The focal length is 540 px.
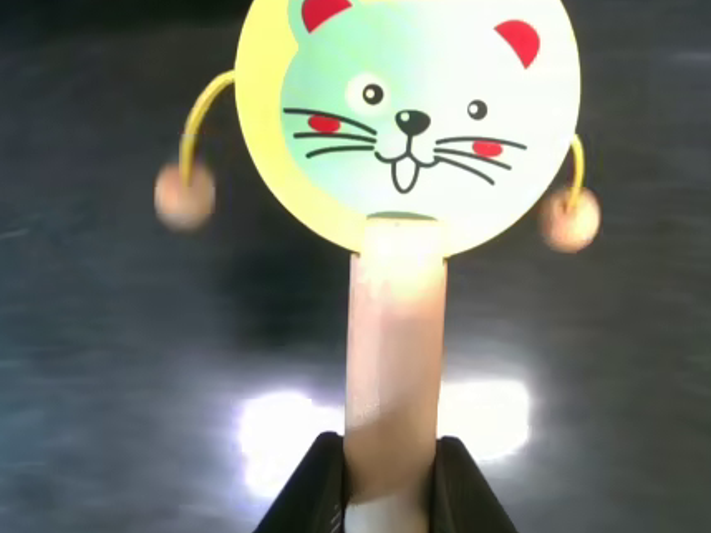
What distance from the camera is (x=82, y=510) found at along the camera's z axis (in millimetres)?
181

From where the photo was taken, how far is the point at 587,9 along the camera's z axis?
7.29 inches

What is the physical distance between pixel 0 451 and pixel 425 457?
6.30 inches

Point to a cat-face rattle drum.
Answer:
[408, 116]

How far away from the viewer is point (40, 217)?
0.585 feet

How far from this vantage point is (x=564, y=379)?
18.8 cm

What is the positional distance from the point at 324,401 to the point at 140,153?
101 millimetres

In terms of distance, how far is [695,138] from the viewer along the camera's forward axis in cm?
18.9

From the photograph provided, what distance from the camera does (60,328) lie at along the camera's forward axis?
0.179m

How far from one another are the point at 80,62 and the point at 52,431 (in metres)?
0.119

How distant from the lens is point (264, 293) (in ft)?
0.599

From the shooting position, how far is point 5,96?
17.7cm

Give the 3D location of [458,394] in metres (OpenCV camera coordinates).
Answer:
(0.036, 0.045, 0.186)

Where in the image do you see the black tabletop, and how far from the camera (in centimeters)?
(10, 307), 17.8 centimeters

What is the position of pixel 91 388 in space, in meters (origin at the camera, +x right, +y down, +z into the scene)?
(-0.085, 0.040, 0.180)

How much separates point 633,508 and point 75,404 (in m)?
0.198
